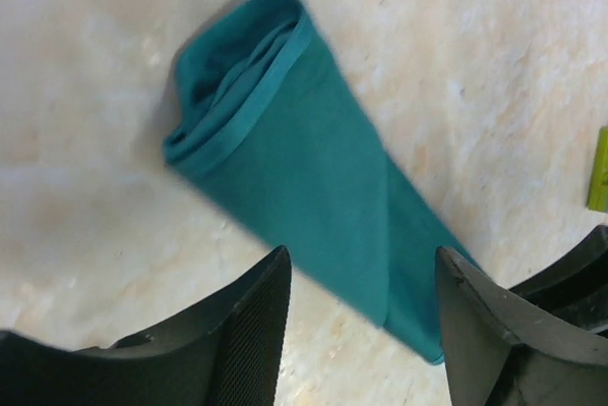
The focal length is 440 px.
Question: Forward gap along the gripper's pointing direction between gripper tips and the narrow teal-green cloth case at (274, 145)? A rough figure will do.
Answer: 5 centimetres

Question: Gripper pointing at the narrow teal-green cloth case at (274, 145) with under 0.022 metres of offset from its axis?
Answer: No

